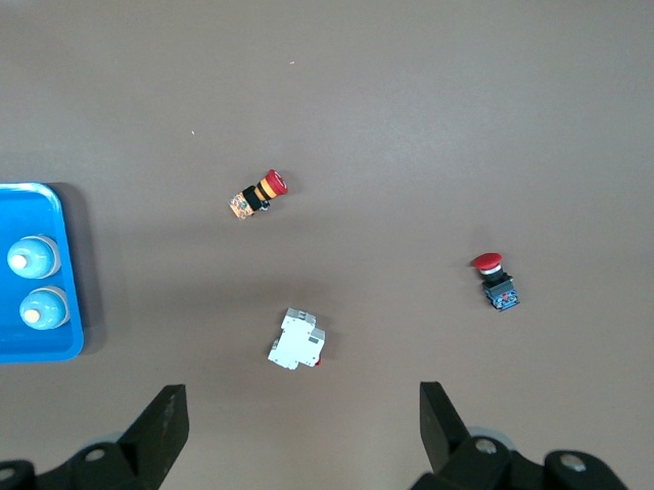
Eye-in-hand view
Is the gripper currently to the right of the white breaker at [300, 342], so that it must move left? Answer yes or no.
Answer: yes
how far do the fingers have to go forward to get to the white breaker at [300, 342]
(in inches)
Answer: 15.4
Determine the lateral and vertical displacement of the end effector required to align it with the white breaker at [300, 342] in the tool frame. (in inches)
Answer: left 1.0 and down 4.9
